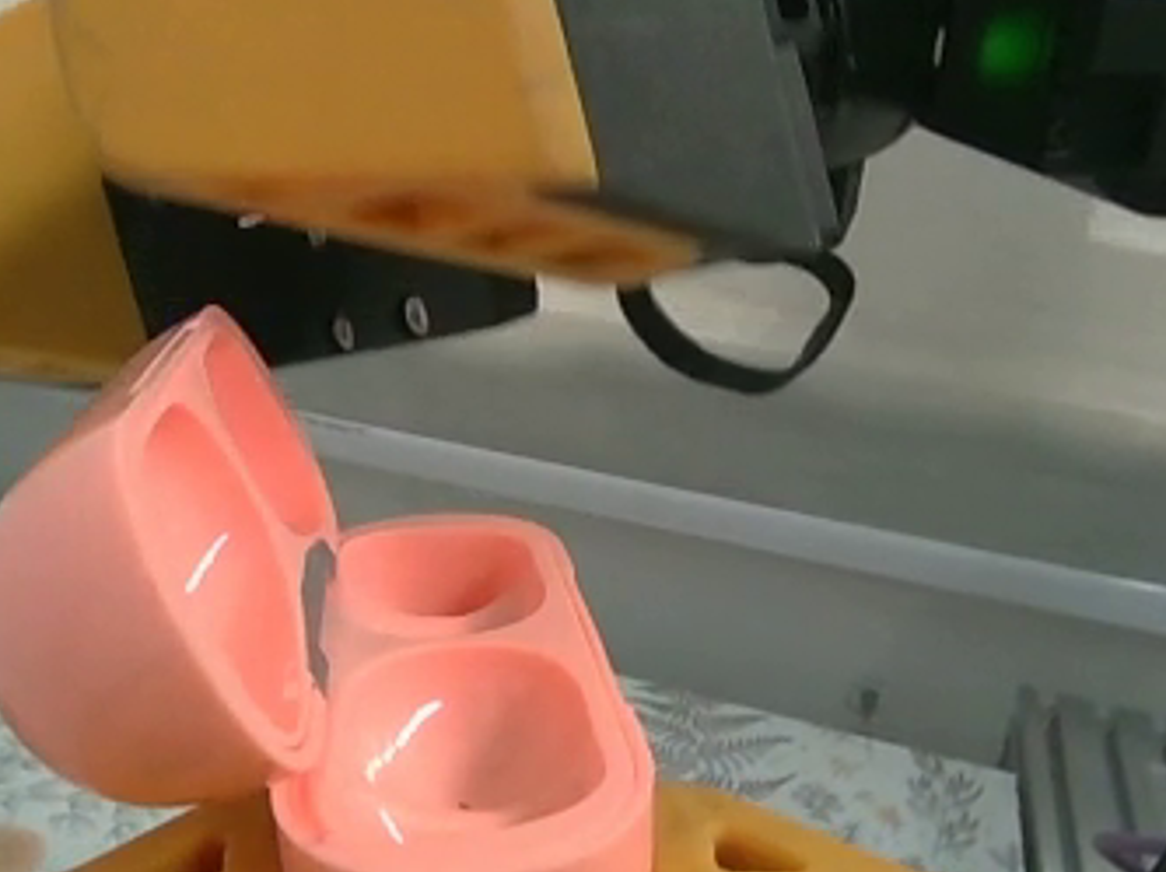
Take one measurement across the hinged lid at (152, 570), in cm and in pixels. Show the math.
True size ≈ 2.2 cm
Edge pixels: (64, 434), (282, 773)
Size in the image = sqrt((282 - 64)^2 + (773 - 434)^2) = 403 px
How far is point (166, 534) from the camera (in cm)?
7.1
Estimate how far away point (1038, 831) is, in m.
0.658
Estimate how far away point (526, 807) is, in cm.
7.5
